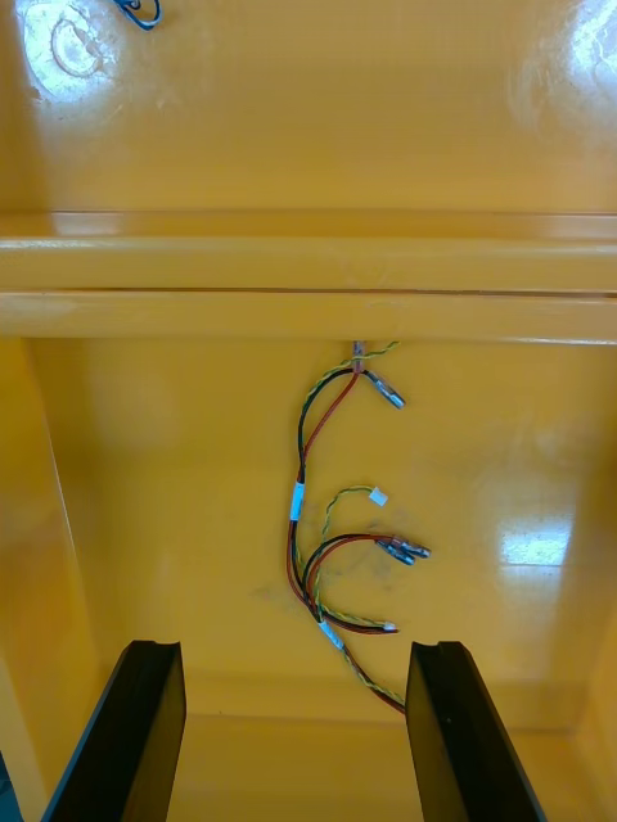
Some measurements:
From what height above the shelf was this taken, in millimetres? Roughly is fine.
about 215mm
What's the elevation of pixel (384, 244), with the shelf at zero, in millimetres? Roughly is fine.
about 62mm
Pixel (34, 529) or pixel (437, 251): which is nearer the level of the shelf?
pixel (34, 529)
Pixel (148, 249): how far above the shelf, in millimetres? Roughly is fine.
about 62mm
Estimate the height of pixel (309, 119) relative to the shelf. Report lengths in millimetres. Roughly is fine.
about 0mm
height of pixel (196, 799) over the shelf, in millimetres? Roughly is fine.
about 46mm
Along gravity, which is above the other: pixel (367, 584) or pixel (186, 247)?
pixel (186, 247)
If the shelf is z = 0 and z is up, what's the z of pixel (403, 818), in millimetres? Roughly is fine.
about 49mm
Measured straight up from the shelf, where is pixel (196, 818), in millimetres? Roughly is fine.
about 55mm
